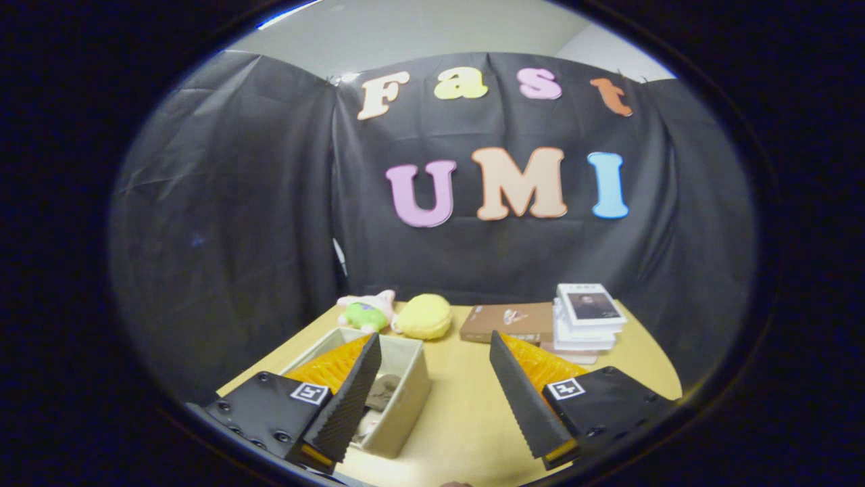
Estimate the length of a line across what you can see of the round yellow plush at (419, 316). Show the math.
True size ≈ 14.9 cm
Opposite edges: (398, 316), (451, 316)
Size in pixels = 451 − 398 = 53 px
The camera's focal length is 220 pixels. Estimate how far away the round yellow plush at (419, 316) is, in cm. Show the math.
Depth = focal length × true size ÷ size in pixels = 220 × 14.9 ÷ 53 = 61.8 cm
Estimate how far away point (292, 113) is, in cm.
60.7
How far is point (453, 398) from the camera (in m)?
0.380
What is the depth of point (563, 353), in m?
0.435
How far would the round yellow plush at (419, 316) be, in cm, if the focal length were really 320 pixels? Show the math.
Depth = focal length × true size ÷ size in pixels = 320 × 14.9 ÷ 53 = 90.0 cm
